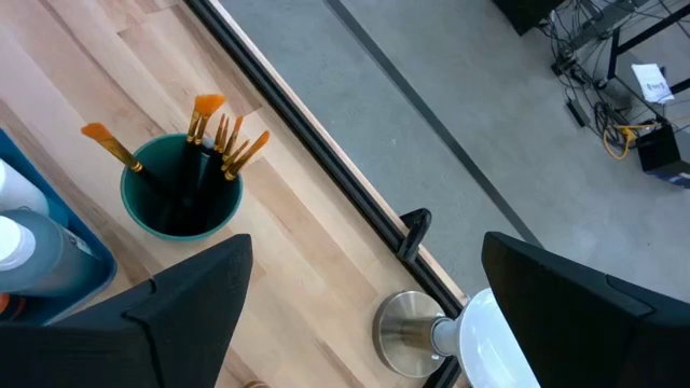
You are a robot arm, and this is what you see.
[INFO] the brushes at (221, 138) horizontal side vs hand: left
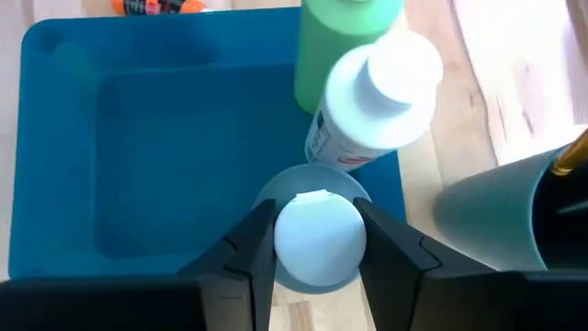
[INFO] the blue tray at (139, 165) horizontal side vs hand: left
